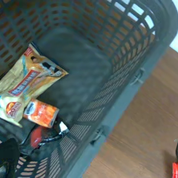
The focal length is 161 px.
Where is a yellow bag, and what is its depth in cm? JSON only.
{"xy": [20, 89], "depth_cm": 37.8}
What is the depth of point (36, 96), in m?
0.404
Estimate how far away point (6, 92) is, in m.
0.369
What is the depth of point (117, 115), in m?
0.218
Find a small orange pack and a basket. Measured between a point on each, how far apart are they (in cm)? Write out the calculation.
Small orange pack: pixel (41, 113), depth ~ 37.3 cm
Basket: pixel (148, 74), depth ~ 23.4 cm
Difference in the image plane ~ 21.9 cm
Depth difference = 37.3 - 23.4 = 13.9 cm
Distance = sqrt(difference in the image plane**2 + depth difference**2) = sqrt(21.9**2 + 13.9**2) = 25.9 cm
